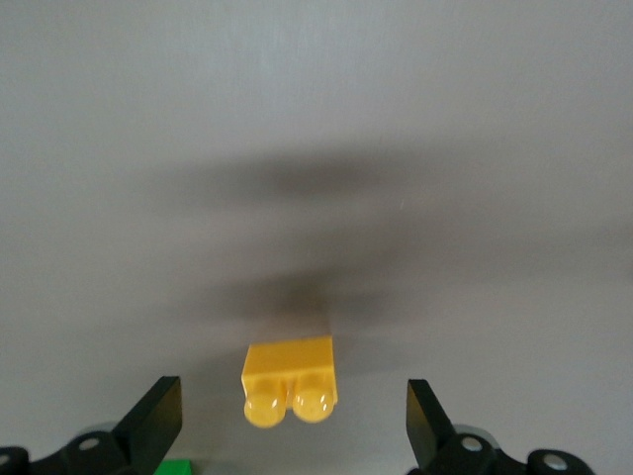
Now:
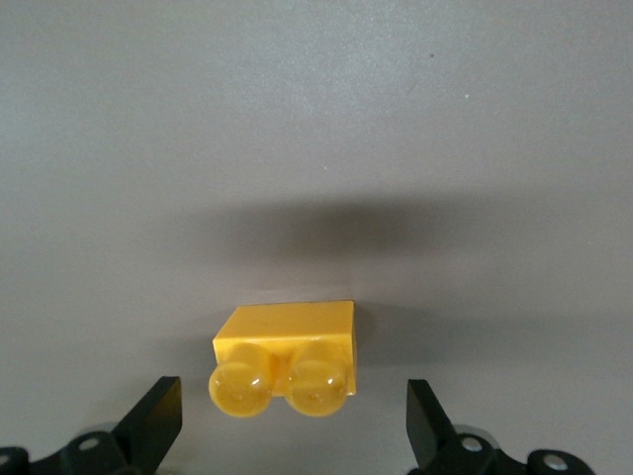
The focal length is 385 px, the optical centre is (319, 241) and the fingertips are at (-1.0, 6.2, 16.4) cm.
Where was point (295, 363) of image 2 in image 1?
[299, 389]
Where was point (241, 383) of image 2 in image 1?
[266, 405]
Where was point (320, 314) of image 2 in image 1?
[310, 350]
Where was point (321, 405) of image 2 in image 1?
[319, 413]
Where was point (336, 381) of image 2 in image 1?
[326, 398]
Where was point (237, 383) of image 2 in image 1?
[263, 406]
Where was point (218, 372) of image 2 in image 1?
[249, 400]
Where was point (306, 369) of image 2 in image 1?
[306, 392]
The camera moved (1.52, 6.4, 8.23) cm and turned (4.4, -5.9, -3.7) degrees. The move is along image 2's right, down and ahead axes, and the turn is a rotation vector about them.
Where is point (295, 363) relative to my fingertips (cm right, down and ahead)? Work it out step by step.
In image 1: (299, 389)
Lens distortion: small
With the camera's turn undone = (299, 389) rotated by (-4.4, 5.9, 3.7) degrees = (328, 423)
Parallax in y = 423 - 363 = 60 px
Pixels from centre = 423 - 241 = 182 px
Depth = (focal length * move down - pixels from centre * move ahead) / parallax = (385 * 6.4 - 182 * 8.23) / 60 = (2464 - 1497.86) / 60 = 966.14 / 60 = 16.1 cm
Right of the camera = (x - centre x) * depth / focal length = (295 - 319) * 16.1 / 385 = -1.0 cm
Down from the camera = (y - centre y) * depth / focal length = (363 - 241) * 16.1 / 385 = 5.1 cm
Offset = (right, down, depth) - fingertips = (-1.0, 5.1, 16.1) - (-1.0, 6.2, 16.4) = (0.0, -1.1, -0.3) cm
Between the fingers? maybe
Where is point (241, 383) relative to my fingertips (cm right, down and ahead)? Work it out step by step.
In image 1: (266, 405)
Lens distortion: small
With the camera's turn undone = (266, 405) rotated by (-4.4, 5.9, 3.7) degrees = (293, 437)
Parallax in y = 437 - 383 = 54 px
Pixels from centre = 437 - 241 = 196 px
Depth = (focal length * move down - pixels from centre * move ahead) / parallax = (385 * 6.4 - 196 * 8.23) / 54 = (2464 - 1613.08) / 54 = 850.92 / 54 = 15.8 cm
Right of the camera = (x - centre x) * depth / focal length = (241 - 319) * 15.8 / 385 = -3.2 cm
Down from the camera = (y - centre y) * depth / focal length = (383 - 241) * 15.8 / 385 = 5.8 cm
Offset = (right, down, depth) - fingertips = (-3.2, 5.8, 15.8) - (-1.0, 6.2, 16.4) = (-2.2, -0.4, -0.6) cm
Between the fingers? maybe
